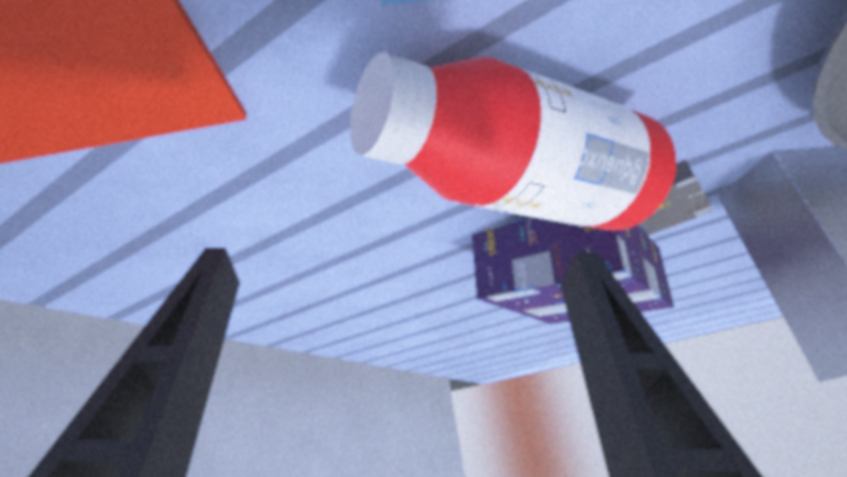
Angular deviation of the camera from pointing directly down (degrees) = 64
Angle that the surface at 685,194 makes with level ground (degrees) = 0
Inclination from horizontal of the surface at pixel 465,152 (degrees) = 35
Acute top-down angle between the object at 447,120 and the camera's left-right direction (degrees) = 30
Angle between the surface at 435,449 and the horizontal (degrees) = 90
